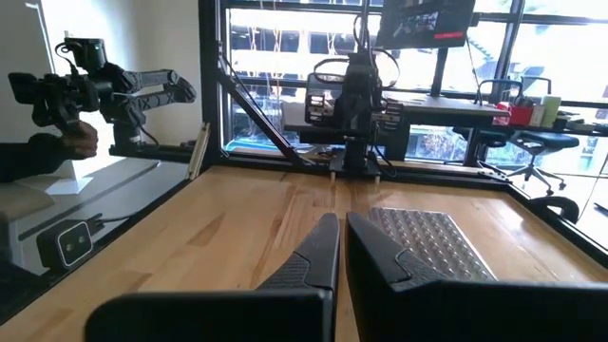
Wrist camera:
How far are the surface at <446, 17> and the surface at <187, 40> from each other? 278.9 cm.
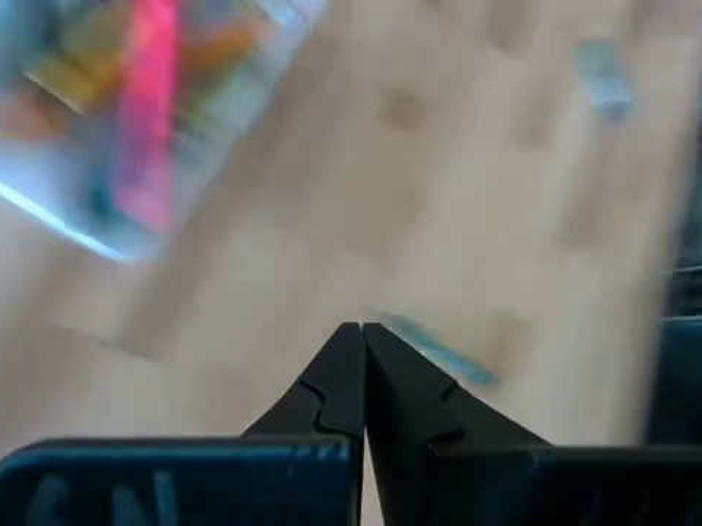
How far are the surface at <224, 246> and the surface at <228, 402> from each other? 9.1 cm.
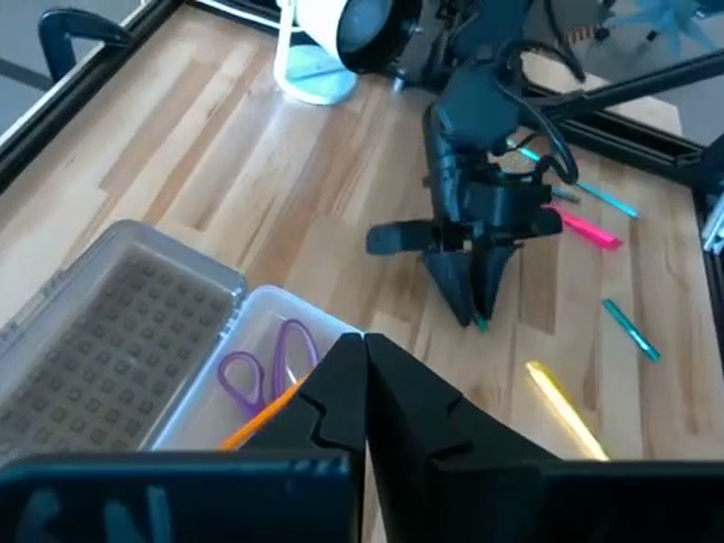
How far are the surface at <448, 231> and the surface at <344, 166> from each other? 15.8 cm.
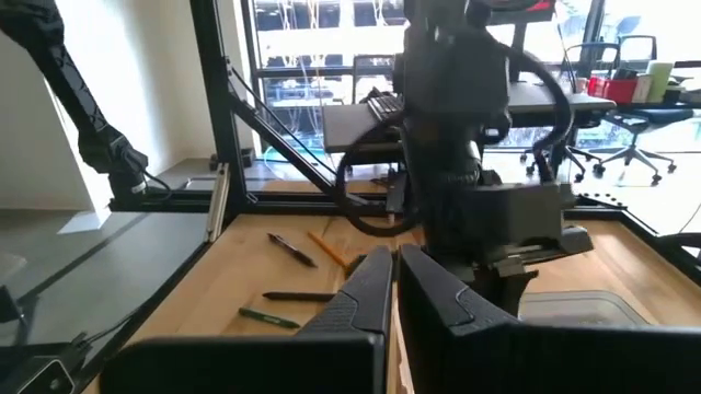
How far are the surface at <421, 137> and the surface at <436, 268> from each other? 16.9 cm.
